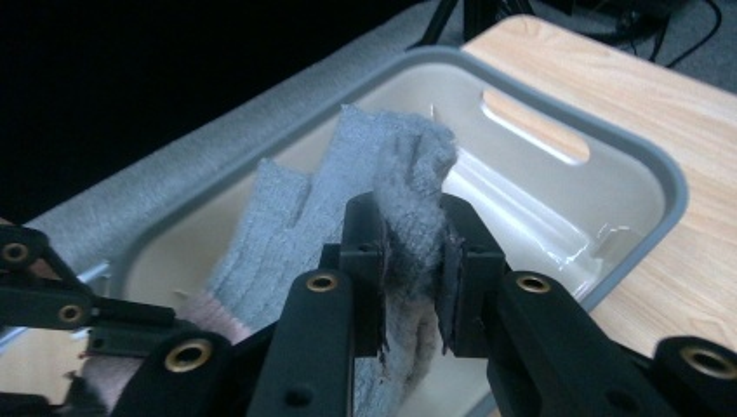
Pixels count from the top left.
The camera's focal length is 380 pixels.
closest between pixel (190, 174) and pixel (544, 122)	Pixel (544, 122).
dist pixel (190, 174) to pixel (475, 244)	132 cm.
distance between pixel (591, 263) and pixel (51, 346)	40 cm.
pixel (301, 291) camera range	7 cm.
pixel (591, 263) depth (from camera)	25 cm.
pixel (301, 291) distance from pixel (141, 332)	8 cm.
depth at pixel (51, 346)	29 cm.
